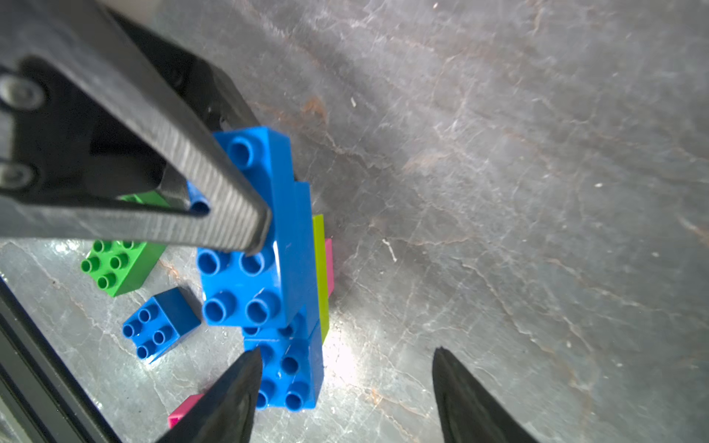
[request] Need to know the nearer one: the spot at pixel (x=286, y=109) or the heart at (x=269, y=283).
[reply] It's the heart at (x=269, y=283).
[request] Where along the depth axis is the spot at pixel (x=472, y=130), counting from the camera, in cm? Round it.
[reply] Roughly 15 cm from the viewpoint.
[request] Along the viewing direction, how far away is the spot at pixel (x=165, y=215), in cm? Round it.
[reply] I'd estimate 7 cm.
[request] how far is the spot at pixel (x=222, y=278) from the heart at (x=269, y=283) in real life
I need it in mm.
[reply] roughly 17 mm
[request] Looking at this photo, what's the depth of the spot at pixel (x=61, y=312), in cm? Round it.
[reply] 20 cm.
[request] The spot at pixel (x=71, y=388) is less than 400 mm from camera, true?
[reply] Yes.
